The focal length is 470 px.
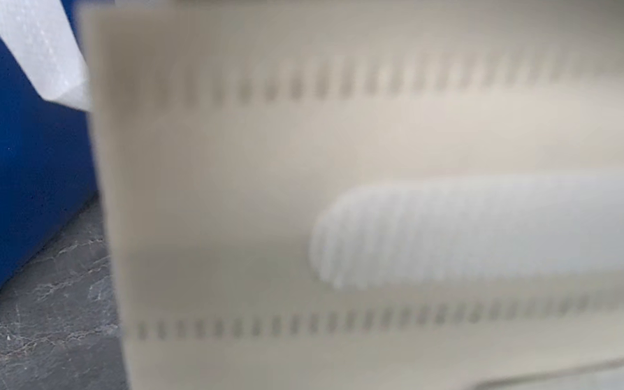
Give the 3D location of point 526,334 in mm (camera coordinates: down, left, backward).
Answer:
(16, -24, -59)

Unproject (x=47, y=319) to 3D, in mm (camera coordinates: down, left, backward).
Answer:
(69, 160, -252)

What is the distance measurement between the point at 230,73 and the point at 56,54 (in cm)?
9.2

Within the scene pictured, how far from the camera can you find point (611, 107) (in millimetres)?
54

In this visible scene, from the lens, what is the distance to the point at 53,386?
232 mm

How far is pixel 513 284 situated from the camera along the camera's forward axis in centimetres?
5.6

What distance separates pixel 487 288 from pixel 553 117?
1.7cm

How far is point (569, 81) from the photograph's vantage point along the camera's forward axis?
0.05 metres

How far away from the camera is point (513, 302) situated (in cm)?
5.7

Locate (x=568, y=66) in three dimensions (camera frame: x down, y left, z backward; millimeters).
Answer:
(-10, -23, -52)

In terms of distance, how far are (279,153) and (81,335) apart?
0.26 meters

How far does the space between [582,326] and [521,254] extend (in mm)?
13

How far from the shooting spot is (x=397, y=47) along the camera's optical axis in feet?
0.16

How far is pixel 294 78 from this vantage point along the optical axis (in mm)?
46

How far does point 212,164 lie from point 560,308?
0.04 metres

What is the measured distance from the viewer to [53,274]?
10.61 inches

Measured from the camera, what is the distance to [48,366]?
0.24 m
